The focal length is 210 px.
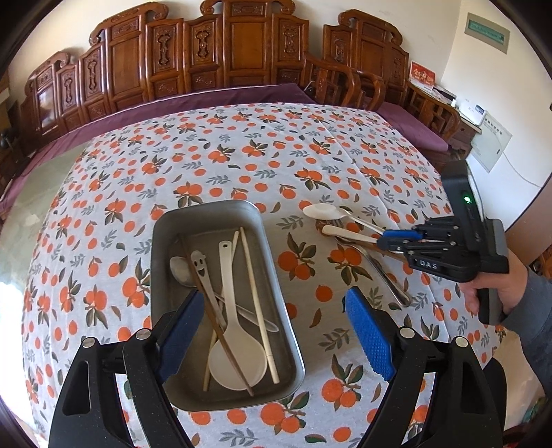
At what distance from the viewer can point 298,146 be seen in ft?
1.361

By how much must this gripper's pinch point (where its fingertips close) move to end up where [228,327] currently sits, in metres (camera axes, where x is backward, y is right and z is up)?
(-0.061, -0.046, -0.057)

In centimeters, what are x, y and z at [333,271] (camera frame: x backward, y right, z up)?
(-25.8, 7.3, -4.7)

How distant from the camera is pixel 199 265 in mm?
237

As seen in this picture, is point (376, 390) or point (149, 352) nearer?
point (149, 352)

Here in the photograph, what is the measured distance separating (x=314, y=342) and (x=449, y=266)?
0.161 m

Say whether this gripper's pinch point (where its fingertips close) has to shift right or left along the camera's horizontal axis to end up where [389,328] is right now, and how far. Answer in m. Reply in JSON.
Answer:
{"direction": "right", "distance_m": 0.049}

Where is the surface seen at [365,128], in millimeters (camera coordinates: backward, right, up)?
(-524, 261, 312)

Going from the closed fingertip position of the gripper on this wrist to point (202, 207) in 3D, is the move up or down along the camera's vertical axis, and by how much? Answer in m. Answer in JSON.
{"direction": "up", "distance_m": 0.066}

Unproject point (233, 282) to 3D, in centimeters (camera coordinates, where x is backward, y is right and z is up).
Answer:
(-23.8, -4.9, -5.5)

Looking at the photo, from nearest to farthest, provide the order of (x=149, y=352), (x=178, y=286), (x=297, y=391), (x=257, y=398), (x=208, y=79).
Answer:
(x=149, y=352) → (x=257, y=398) → (x=297, y=391) → (x=178, y=286) → (x=208, y=79)

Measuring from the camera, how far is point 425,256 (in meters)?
0.181

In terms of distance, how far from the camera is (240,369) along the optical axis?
16.4cm

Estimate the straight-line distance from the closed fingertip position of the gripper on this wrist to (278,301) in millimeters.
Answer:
79

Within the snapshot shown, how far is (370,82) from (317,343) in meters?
1.082

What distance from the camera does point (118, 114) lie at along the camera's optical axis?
2.547 ft

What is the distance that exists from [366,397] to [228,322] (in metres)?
0.177

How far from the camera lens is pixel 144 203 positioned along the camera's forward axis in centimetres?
29.6

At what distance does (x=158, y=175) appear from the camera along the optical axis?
335mm

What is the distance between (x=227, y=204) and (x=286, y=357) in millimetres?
182

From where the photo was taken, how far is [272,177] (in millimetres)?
348

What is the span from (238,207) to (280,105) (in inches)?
18.66

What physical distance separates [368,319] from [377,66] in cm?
160.9

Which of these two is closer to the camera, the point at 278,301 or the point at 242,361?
the point at 242,361

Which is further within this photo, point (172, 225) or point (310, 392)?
point (172, 225)

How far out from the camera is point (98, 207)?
0.930 feet

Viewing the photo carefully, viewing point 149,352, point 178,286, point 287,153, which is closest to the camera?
point 149,352
